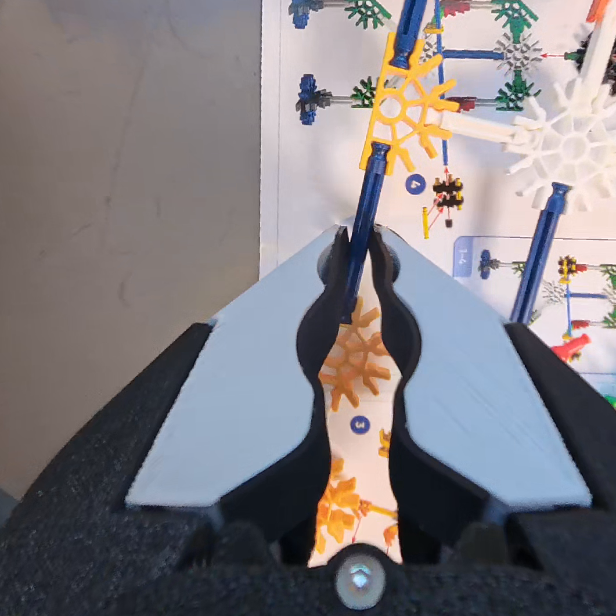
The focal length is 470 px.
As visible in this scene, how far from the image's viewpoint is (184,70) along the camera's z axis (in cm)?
15.7

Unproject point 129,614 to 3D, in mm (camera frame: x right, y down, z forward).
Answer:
(-18, 31, 54)

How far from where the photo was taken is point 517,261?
5.84 inches

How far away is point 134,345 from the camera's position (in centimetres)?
17.5

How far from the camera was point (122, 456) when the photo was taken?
0.245 feet

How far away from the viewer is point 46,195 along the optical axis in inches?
6.76

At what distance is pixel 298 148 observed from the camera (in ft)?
0.509

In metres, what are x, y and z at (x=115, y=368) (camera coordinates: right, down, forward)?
(-0.065, 0.019, 0.177)

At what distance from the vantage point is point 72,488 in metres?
0.071

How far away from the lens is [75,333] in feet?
0.582

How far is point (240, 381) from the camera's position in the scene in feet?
0.278

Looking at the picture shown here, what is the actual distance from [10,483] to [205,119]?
14.9 cm

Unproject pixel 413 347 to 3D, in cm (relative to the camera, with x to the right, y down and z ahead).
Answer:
(2.2, 0.7, 9.3)
